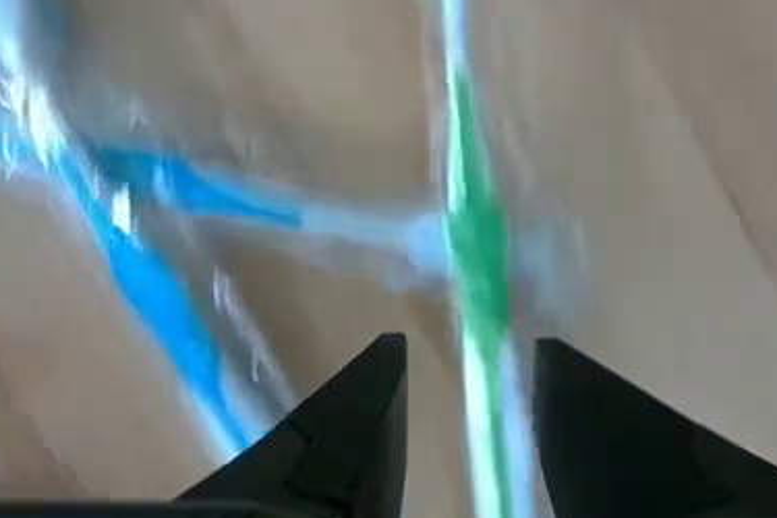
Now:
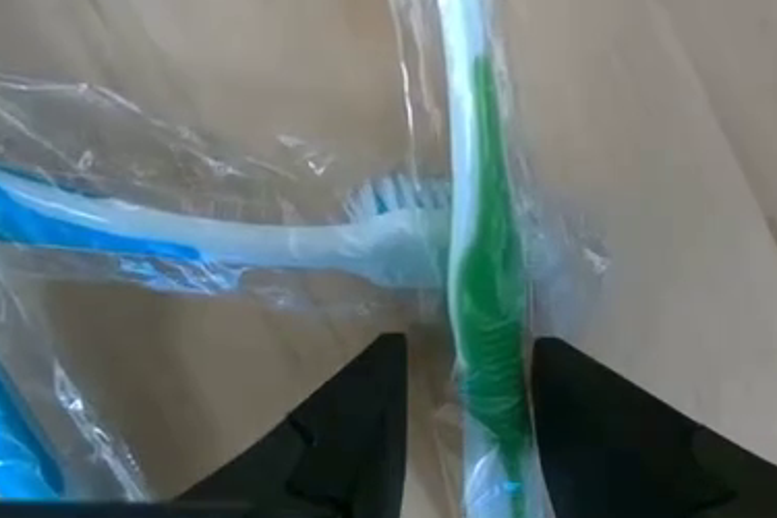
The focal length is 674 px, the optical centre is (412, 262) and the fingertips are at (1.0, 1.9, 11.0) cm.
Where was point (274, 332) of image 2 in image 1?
[356, 286]
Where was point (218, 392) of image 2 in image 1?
[324, 320]
